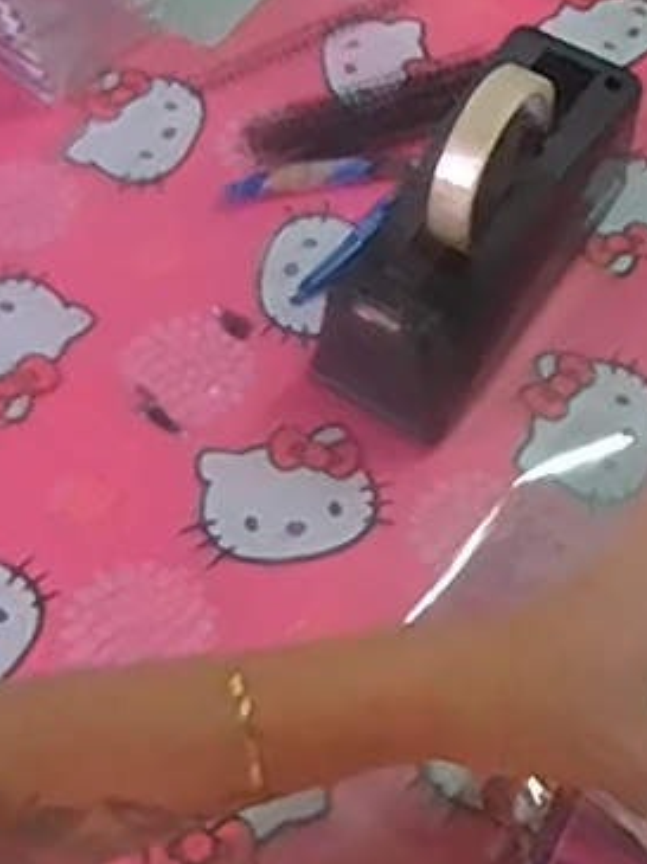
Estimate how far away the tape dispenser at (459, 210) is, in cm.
66.3
